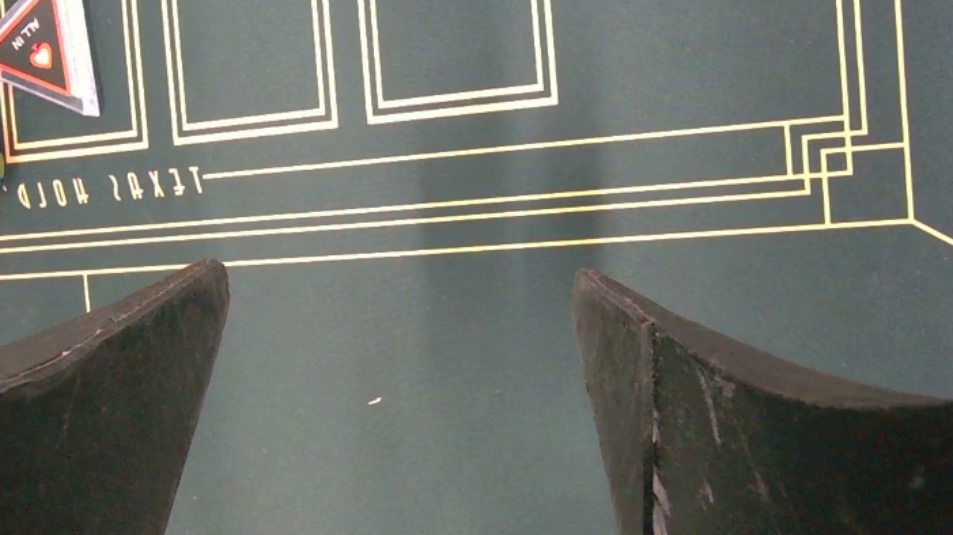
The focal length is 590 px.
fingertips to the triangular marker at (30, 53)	8.9 in
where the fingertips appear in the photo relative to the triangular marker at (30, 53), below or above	below
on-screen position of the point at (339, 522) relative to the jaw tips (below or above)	below
